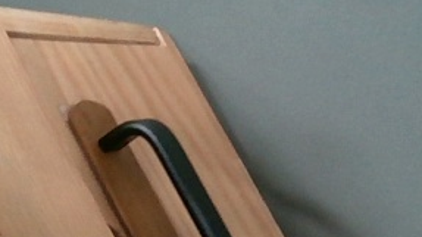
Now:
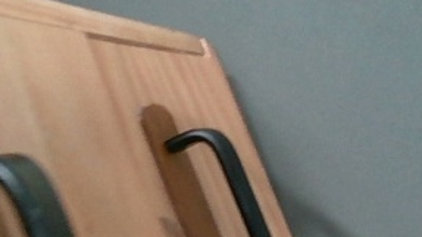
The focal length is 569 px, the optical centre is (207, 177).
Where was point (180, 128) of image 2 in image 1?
[116, 124]
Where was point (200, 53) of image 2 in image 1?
[153, 43]
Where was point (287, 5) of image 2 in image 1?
out of view
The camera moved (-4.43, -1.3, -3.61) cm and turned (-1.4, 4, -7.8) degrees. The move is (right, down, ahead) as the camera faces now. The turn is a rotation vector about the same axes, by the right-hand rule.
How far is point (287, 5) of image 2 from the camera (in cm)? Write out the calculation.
Same point in image 1: out of view, so can't triangulate
Estimated depth ≈ 39.3 cm
